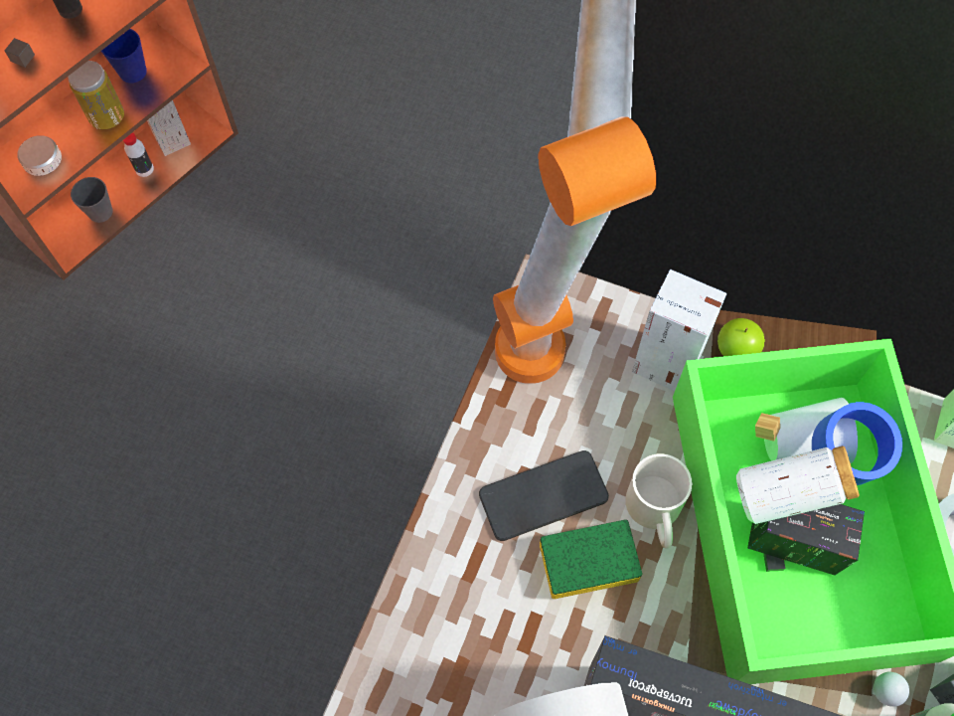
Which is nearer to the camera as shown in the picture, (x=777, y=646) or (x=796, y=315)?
(x=777, y=646)

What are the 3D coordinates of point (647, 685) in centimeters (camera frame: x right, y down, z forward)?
(17.6, 33.9, 117.1)

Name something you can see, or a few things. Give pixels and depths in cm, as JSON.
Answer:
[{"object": "phone", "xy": [543, 495], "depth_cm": 146.0}, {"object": "block", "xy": [773, 563], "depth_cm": 141.4}]

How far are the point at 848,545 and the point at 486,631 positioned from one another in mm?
449

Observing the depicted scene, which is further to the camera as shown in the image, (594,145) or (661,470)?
(661,470)

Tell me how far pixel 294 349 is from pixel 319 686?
0.747 meters

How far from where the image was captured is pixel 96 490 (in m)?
2.434

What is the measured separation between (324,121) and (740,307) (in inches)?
50.36

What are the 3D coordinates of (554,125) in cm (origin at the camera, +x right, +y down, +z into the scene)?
(19.1, -57.5, 280.8)

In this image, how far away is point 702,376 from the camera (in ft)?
4.706

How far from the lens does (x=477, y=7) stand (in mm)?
2963

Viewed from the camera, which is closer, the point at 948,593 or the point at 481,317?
the point at 948,593

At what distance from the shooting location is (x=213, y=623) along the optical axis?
2.315 meters

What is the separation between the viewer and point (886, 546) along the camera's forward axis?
4.698ft

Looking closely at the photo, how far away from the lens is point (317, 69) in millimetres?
2887

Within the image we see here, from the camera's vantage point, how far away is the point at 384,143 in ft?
9.159

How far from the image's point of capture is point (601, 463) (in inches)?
58.47

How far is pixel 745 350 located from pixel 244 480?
4.271ft
